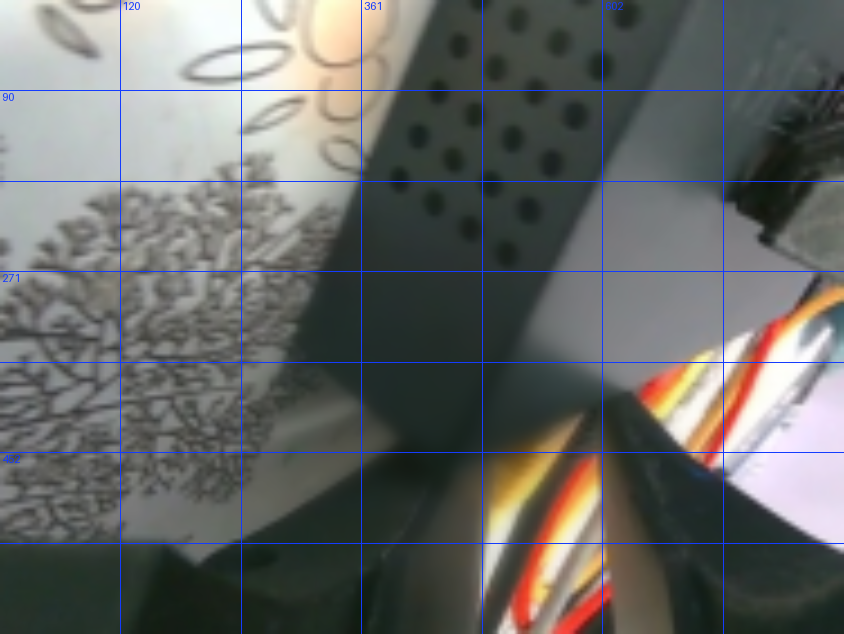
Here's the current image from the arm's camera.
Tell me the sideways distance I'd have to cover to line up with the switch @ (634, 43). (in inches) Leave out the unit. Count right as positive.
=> 0.4
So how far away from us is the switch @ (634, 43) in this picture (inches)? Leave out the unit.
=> 3.1
